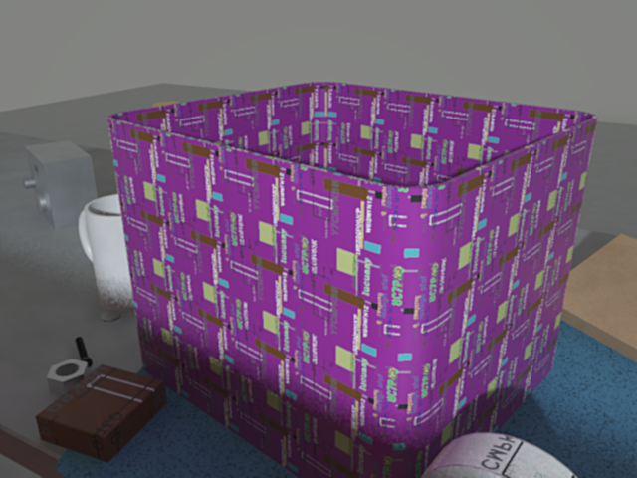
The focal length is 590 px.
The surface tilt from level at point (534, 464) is 11°.
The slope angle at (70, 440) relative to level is 90°.
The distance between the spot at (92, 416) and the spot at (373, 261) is 23.0 centimetres.
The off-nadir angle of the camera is 67°.
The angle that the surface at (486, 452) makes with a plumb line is 72°.
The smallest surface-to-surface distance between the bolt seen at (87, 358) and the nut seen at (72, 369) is 0.5 centimetres.
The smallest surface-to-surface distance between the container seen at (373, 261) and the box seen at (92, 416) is 1.2 centimetres.
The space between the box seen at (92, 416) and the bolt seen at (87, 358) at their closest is 3.1 centimetres.
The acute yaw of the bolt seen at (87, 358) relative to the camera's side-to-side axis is 61°.
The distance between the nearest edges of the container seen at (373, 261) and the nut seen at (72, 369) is 3.9 centimetres.
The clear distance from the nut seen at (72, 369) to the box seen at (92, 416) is 1.2 centimetres.
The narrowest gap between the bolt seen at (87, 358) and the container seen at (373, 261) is 3.8 centimetres.
